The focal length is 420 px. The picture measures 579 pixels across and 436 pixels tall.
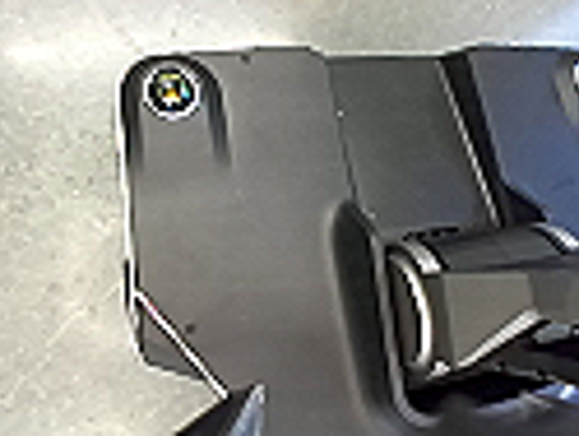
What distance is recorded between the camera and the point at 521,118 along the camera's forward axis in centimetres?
51.8

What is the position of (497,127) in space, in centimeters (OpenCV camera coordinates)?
(26.1, -11.3, 50.9)

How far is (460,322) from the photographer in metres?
0.327

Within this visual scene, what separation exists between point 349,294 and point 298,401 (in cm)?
10.9

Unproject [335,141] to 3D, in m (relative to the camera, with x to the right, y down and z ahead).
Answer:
(0.051, -0.084, 0.457)

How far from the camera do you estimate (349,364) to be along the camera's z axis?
0.396 meters

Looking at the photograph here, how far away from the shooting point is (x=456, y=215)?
0.501m

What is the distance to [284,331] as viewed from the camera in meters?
0.401

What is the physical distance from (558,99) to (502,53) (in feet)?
0.318

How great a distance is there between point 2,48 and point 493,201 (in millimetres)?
781

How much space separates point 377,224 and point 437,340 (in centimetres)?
16.2

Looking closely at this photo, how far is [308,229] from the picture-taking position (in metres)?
0.427

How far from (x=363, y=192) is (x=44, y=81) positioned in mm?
568

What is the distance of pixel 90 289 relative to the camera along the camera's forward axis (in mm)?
705

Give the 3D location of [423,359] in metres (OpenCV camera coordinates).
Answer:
(0.117, 0.123, 0.357)

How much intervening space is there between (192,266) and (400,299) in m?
0.198

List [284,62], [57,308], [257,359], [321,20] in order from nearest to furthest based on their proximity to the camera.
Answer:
1. [257,359]
2. [284,62]
3. [57,308]
4. [321,20]

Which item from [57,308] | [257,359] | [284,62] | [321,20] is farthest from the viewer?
[321,20]

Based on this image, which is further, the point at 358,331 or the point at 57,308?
the point at 57,308

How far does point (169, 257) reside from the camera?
1.341 feet

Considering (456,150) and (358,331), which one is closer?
(358,331)

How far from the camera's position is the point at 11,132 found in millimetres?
700

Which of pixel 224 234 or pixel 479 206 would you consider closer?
pixel 224 234
